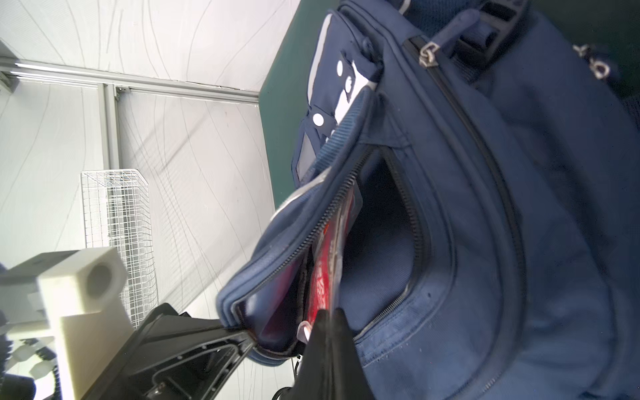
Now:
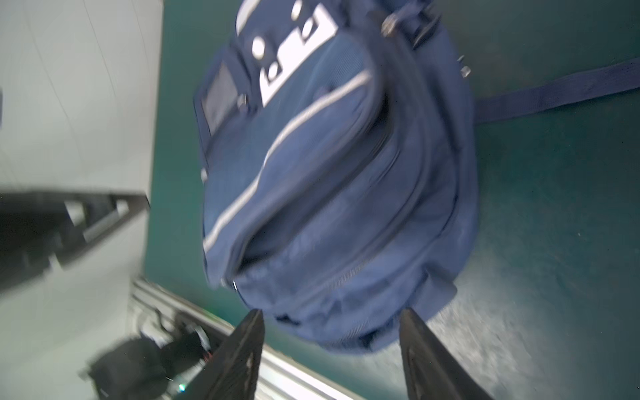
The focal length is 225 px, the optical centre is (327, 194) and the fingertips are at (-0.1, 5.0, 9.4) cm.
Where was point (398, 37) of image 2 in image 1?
[443, 64]
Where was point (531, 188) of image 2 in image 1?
out of view
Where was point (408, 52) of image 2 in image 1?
[461, 83]
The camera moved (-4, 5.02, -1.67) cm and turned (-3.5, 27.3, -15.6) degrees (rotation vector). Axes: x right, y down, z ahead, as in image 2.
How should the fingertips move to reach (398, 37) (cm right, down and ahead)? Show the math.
Match in image 1: (443, 64)
Lens distortion: small
Without the rotation = (443, 64) rotated by (3.5, -27.3, 15.6) degrees = (358, 84)
Disparity in y = 84 - 37 = 47 px
Pixels from centre = 84 - 194 = -110 px
Depth = (focal length * move down - pixels from centre * move ahead) / disparity = (225 * 5.02 - (-110) * (-1.67)) / 47 = (1129.5 - 183.7) / 47 = 945.8 / 47 = 20.1 cm
Right of the camera: about 6.3 cm
Down from the camera: about -13.2 cm
From the fingertips = (right, down, depth) - fingertips = (6.3, -13.2, 20.1) - (-0.1, 5.0, 9.4) = (6.4, -18.2, 10.7) cm
Between the fingers? no
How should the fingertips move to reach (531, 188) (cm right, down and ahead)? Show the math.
Match in image 1: out of view, so can't triangulate
Depth by eye: about 20.8 cm
Right of the camera = (x - centre x) * depth / focal length = (531 - 327) * 20.8 / 225 = 18.9 cm
Down from the camera = (y - centre y) * depth / focal length = (188 - 194) * 20.8 / 225 = -0.6 cm
From the fingertips = (right, down, depth) - fingertips = (18.9, -0.6, 20.8) - (-0.1, 5.0, 9.4) = (19.0, -5.6, 11.4) cm
Between the fingers? no
